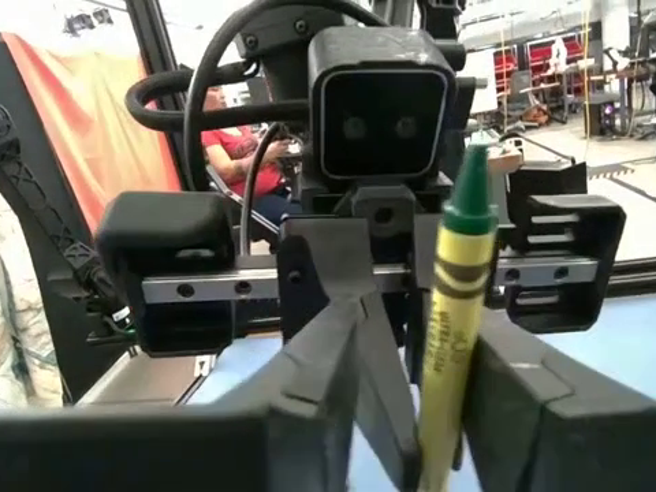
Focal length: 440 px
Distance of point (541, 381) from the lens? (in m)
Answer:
0.06 meters.
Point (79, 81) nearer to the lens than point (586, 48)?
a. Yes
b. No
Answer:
a.
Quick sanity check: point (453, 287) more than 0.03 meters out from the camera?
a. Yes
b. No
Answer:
a.
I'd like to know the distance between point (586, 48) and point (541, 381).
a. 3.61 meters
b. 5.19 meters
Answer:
b.
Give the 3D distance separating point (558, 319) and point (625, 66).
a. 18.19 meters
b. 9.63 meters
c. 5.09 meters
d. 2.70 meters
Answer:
c.
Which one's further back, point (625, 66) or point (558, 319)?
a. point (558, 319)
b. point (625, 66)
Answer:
b.
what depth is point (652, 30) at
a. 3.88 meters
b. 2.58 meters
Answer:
a.
